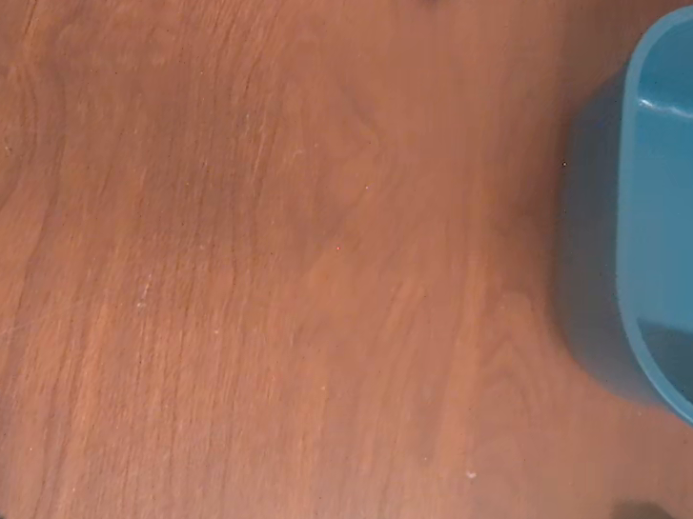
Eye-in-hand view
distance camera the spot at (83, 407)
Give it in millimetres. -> approximately 261 mm
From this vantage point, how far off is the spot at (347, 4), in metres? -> approximately 0.305 m
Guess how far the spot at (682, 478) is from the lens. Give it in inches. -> approximately 12.4 in
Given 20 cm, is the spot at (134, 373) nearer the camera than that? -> no
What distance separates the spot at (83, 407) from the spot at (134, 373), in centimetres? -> approximately 2.2 cm
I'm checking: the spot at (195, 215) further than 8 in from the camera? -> yes
